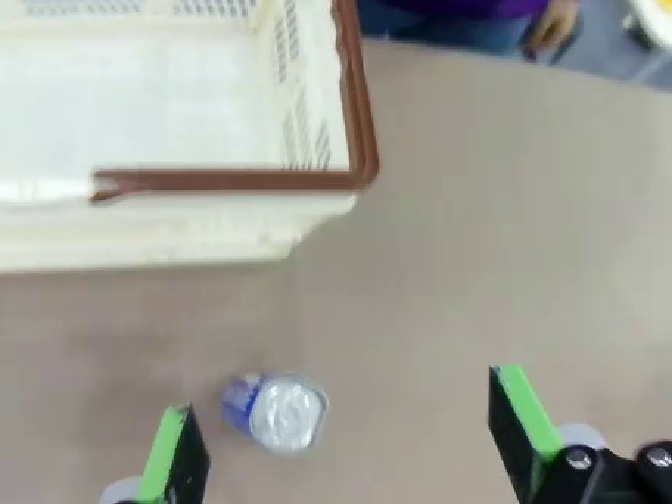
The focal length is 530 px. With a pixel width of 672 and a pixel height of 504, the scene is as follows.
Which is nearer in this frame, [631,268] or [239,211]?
[239,211]

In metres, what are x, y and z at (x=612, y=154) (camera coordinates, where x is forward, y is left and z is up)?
(0.684, -0.395, 0.140)

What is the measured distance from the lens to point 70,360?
40.3cm

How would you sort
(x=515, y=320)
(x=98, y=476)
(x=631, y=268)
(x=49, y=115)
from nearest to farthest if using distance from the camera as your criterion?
1. (x=98, y=476)
2. (x=49, y=115)
3. (x=515, y=320)
4. (x=631, y=268)

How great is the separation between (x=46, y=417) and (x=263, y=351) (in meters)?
0.199

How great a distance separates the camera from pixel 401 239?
532mm

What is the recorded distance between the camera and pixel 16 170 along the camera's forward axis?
41.4 centimetres

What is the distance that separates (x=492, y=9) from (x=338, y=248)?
0.362 metres

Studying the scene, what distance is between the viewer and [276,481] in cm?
44.0

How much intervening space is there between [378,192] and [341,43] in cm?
21.8

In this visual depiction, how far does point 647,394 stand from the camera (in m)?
0.616

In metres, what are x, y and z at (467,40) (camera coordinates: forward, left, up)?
(0.662, -0.177, 0.284)

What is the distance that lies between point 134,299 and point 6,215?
180 millimetres

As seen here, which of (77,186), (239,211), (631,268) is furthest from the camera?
(631,268)

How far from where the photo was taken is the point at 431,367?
0.513 meters

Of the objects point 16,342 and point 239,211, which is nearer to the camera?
point 239,211

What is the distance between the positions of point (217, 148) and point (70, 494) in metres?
0.338

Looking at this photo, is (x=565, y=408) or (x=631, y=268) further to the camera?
(x=631, y=268)

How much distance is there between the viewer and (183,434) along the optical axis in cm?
12.4

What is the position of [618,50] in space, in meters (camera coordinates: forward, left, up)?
(1.995, -1.236, 0.880)

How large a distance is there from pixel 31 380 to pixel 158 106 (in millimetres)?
274

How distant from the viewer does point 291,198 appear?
0.299m

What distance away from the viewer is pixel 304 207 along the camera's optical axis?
1.074 feet
